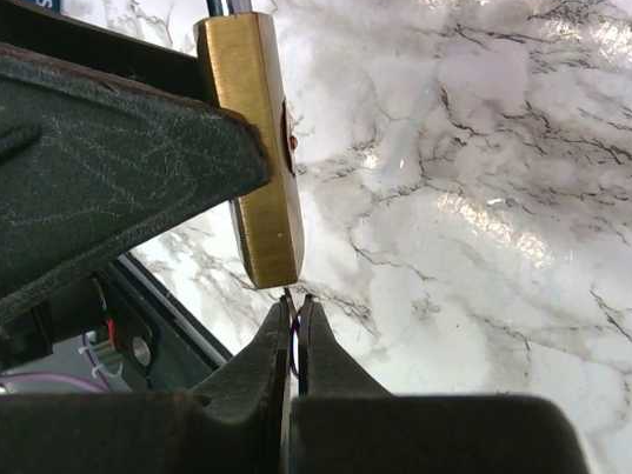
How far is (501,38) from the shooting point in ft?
0.652

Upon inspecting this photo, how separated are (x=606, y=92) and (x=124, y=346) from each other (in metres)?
0.468

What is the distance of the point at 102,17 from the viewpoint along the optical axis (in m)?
0.393

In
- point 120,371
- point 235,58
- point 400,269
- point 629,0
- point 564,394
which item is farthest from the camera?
point 120,371

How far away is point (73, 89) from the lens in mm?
71

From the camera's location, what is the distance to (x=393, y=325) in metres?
0.264

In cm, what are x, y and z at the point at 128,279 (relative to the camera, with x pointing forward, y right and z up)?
(45.9, -18.6, -4.2)

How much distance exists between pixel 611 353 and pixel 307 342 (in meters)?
0.158

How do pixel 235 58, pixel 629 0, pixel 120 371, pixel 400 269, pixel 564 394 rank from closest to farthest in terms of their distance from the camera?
pixel 235 58, pixel 629 0, pixel 564 394, pixel 400 269, pixel 120 371

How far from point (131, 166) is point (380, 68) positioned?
0.619ft

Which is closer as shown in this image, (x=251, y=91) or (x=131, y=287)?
(x=251, y=91)

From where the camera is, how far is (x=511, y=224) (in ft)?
0.690

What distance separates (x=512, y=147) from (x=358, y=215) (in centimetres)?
9.2

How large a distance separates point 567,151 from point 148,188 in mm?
176

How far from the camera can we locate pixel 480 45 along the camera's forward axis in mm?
205

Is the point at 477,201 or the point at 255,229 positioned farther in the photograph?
the point at 477,201

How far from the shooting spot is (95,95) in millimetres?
72

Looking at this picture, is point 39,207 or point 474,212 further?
point 474,212

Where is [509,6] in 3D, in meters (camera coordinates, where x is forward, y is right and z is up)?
(0.194, 0.081, 0.096)

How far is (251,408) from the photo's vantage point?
0.226 feet

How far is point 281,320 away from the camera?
124mm

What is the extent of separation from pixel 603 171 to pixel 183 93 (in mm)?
162

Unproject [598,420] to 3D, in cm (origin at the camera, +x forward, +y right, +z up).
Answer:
(20.2, 12.7, -8.2)
